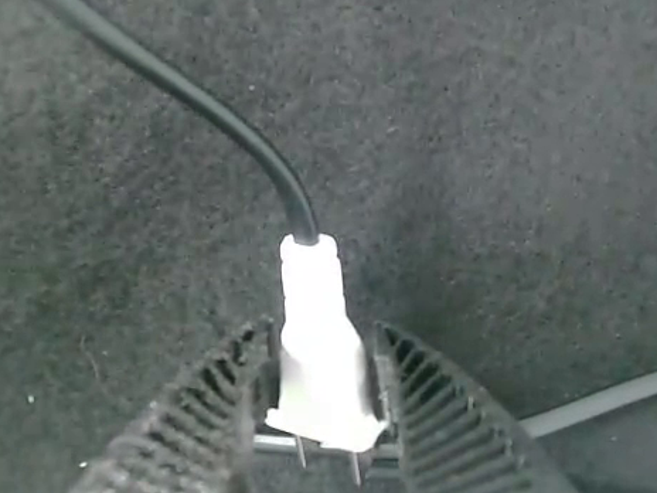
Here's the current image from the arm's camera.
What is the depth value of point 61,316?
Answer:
152 millimeters
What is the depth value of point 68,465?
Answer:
152 millimeters
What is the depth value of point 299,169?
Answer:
143 millimeters
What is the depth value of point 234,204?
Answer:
146 millimeters
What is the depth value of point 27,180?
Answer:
152 millimeters
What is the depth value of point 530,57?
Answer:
136 millimeters
